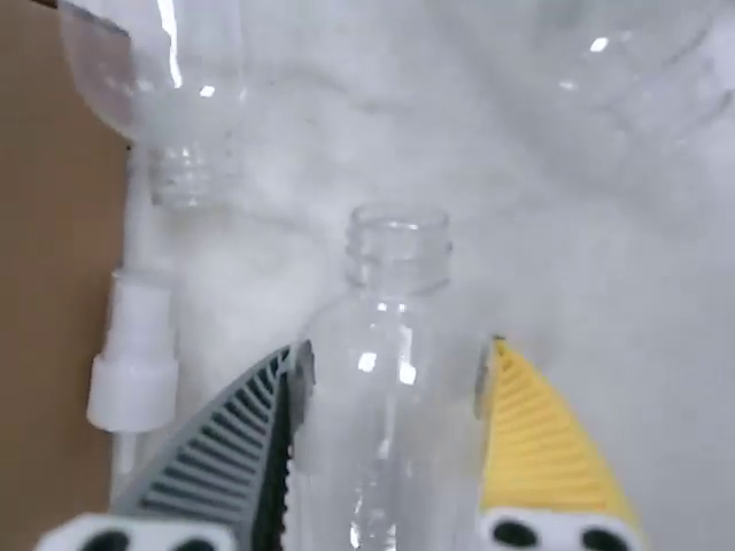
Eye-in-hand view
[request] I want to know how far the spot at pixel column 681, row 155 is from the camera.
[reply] 129 millimeters
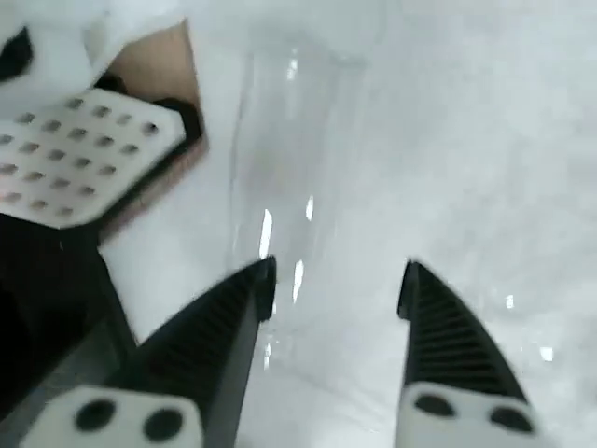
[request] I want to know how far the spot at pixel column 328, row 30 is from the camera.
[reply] 155 millimeters
